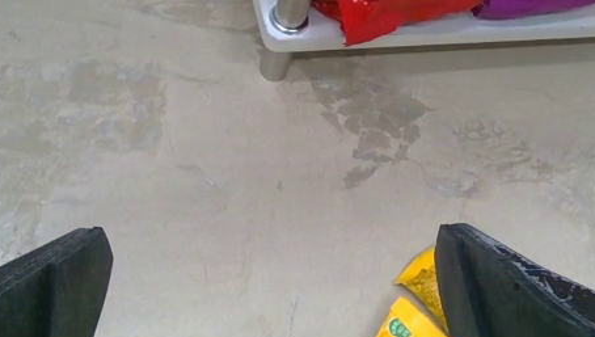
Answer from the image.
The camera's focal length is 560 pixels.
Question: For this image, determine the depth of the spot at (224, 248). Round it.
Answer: The spot at (224, 248) sits about 0.40 m away.

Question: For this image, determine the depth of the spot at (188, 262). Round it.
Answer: The spot at (188, 262) sits about 0.39 m away.

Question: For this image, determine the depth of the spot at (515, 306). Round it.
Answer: The spot at (515, 306) sits about 0.10 m away.

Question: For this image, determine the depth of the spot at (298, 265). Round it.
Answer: The spot at (298, 265) sits about 0.41 m away.

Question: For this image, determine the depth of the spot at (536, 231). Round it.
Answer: The spot at (536, 231) sits about 0.47 m away.

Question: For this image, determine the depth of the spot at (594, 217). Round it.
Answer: The spot at (594, 217) sits about 0.49 m away.

